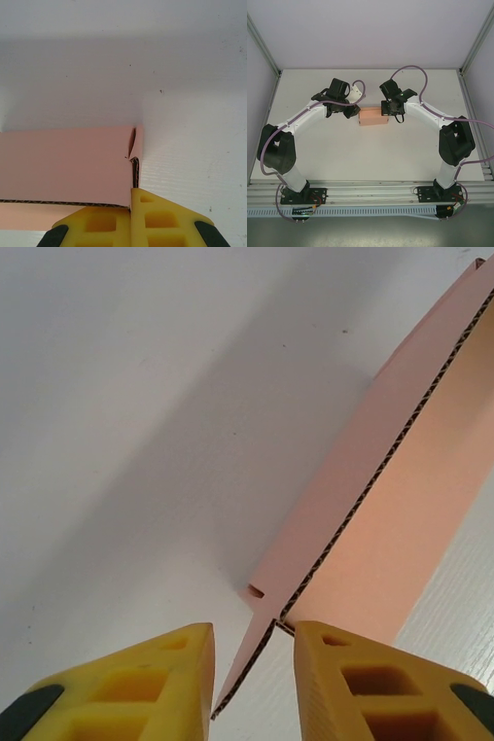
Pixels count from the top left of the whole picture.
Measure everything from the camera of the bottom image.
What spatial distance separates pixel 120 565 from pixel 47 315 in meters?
0.178

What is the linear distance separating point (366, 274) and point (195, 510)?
195mm

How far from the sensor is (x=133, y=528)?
238 millimetres

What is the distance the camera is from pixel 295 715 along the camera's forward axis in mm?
211

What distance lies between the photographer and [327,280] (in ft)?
0.884

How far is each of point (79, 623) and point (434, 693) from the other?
0.692ft

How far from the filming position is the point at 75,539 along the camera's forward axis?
23.8cm

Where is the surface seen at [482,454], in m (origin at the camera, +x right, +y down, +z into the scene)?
(0.081, -0.014, 0.138)

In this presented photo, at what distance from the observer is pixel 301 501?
23.5 centimetres

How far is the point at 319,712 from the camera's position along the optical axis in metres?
0.065

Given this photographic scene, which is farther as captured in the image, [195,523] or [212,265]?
[212,265]

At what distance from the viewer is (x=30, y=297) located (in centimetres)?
27.5

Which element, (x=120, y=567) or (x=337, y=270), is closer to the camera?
(x=120, y=567)

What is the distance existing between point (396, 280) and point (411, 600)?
0.228 meters

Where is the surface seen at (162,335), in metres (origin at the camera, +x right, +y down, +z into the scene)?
(-0.056, -0.104, 0.265)

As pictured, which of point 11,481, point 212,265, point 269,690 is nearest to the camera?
point 269,690

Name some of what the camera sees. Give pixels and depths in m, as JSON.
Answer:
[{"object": "box", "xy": [435, 463], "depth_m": 0.136}]

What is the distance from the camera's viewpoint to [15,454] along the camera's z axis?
25.1cm
